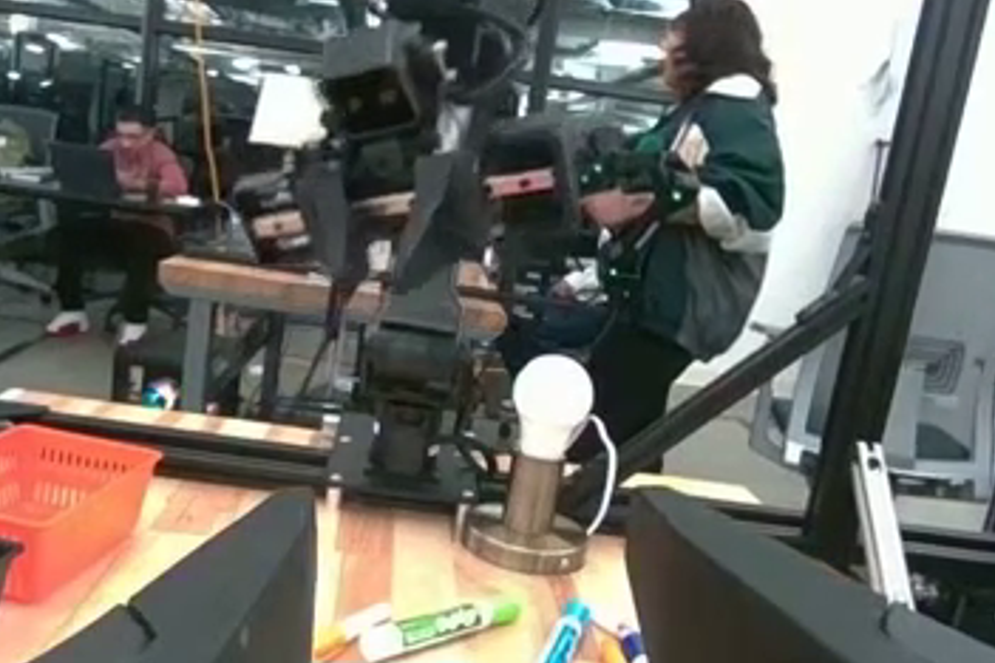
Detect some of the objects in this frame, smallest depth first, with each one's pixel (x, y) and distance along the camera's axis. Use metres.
green marker: [395, 638]; 0.534 m
desk lamp: [554, 395]; 0.674 m
black laptop: [89, 171]; 4.015 m

